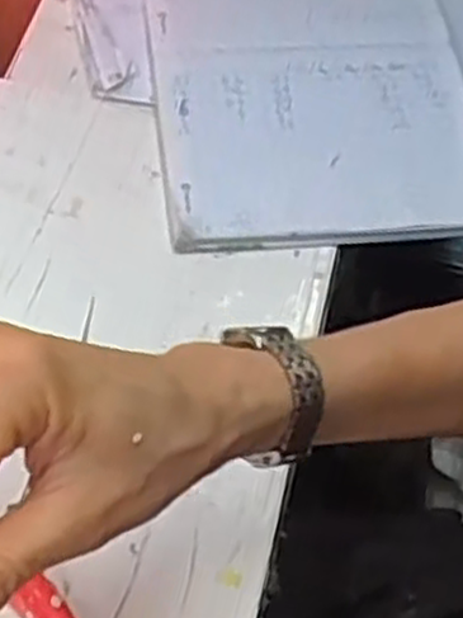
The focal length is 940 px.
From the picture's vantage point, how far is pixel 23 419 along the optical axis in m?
0.264

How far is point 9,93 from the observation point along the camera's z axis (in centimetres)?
61.3

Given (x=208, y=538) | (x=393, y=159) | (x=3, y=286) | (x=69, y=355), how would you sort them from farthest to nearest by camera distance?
(x=393, y=159), (x=3, y=286), (x=208, y=538), (x=69, y=355)

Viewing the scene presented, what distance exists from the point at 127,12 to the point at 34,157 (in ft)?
0.472

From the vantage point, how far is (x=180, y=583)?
450mm

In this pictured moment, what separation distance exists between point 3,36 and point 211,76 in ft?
0.574

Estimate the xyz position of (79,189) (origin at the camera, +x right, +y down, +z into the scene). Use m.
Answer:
(-0.093, -0.072, 0.575)

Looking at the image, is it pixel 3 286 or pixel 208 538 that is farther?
pixel 3 286

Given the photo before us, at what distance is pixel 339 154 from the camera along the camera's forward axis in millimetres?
601

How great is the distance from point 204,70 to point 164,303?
0.578 ft

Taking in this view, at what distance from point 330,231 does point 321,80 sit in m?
0.122

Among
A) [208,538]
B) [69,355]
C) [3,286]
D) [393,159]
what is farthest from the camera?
[393,159]

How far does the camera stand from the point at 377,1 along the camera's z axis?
0.688m

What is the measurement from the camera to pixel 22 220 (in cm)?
56.3

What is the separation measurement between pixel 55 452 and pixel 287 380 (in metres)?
0.089

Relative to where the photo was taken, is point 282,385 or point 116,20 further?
point 116,20

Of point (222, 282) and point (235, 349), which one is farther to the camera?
point (222, 282)

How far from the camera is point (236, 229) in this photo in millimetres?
562

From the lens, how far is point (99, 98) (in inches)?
24.45

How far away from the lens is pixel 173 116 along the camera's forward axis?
0.613 m

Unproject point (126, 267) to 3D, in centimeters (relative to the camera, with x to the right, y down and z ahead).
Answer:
(-6.2, -2.4, 55.5)

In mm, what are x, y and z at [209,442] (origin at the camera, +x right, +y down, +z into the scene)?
(-7, 42, 297)

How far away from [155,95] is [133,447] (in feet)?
1.282
